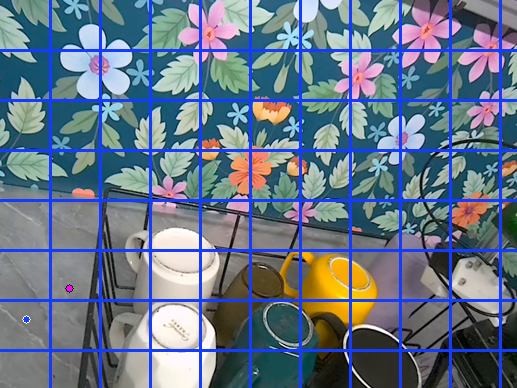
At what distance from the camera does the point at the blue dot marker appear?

0.426m

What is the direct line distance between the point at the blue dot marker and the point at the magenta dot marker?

0.060m

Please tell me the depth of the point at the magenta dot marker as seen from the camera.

0.475m

